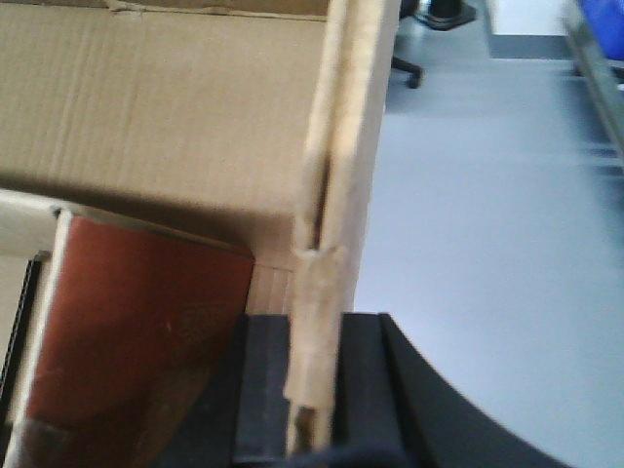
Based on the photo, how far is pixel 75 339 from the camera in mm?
141

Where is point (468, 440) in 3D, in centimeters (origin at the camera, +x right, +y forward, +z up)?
(2.2, 6.7, -3.1)

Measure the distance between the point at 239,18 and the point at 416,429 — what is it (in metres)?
0.282

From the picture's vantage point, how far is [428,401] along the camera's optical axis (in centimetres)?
7.6

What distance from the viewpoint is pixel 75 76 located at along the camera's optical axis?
0.309 meters

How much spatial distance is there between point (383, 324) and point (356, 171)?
32 mm

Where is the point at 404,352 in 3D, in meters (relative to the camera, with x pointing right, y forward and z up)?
(0.017, 0.090, -0.025)

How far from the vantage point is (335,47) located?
96mm

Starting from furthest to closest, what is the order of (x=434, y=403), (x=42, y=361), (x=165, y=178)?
1. (x=165, y=178)
2. (x=42, y=361)
3. (x=434, y=403)

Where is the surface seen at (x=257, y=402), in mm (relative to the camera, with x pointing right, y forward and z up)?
(-9, 84, -32)

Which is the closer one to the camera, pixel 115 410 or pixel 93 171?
pixel 115 410

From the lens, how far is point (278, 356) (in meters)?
0.092

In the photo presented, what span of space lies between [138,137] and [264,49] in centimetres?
9.4

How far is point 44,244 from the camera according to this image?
7.69 inches

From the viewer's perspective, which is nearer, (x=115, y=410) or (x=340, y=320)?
(x=340, y=320)

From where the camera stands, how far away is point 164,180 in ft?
0.945

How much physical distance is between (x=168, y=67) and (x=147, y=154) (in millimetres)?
57

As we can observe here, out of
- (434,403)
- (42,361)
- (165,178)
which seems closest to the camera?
(434,403)

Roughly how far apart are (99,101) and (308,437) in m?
0.283

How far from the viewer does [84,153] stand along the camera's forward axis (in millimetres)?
300

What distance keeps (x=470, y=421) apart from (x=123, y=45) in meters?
0.311

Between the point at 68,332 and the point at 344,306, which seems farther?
the point at 68,332

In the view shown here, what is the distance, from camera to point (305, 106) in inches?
11.29
